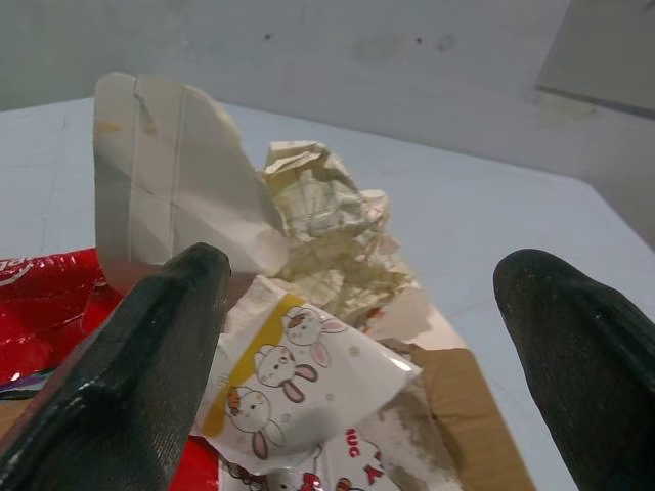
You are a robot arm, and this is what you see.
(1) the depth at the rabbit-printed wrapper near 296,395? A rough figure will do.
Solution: around 140 millimetres
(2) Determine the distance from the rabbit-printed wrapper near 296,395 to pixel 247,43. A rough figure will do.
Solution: around 789 millimetres
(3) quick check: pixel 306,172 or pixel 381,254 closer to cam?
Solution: pixel 306,172
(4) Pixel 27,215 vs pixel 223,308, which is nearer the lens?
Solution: pixel 223,308
